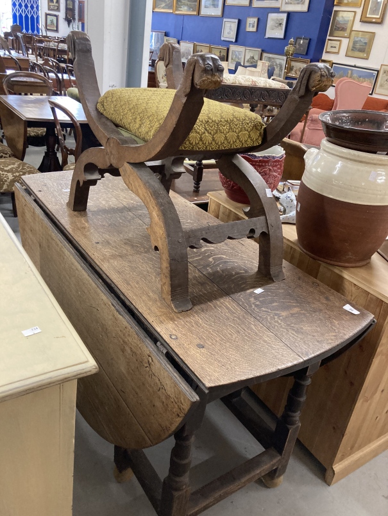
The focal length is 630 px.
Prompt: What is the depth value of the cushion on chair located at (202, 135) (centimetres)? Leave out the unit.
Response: 200.0

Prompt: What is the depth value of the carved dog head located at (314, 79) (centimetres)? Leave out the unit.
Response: 188.7

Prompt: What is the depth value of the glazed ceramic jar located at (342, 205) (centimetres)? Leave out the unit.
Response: 215.9

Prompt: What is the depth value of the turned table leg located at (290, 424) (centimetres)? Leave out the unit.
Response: 231.6

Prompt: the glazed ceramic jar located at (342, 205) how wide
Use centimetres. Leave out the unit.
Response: 31.5

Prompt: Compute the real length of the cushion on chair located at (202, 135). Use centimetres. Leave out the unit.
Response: 55.3

